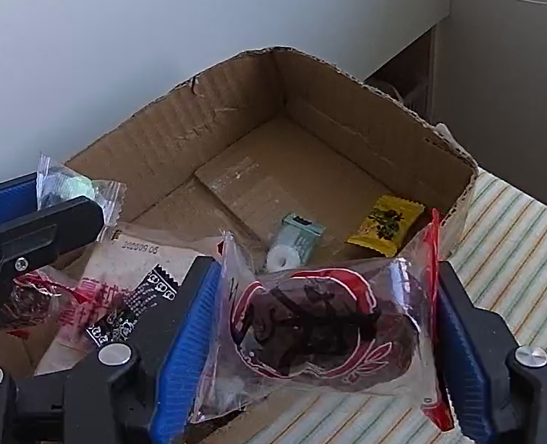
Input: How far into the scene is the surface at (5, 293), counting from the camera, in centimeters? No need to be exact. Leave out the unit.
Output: 12
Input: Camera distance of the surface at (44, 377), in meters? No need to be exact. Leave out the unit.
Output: 0.08
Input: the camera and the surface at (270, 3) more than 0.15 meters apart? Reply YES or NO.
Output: YES
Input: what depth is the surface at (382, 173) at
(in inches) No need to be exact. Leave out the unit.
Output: 10
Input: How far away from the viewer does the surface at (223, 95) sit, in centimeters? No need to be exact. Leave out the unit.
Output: 28
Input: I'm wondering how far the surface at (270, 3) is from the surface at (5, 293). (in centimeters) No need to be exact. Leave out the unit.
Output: 32
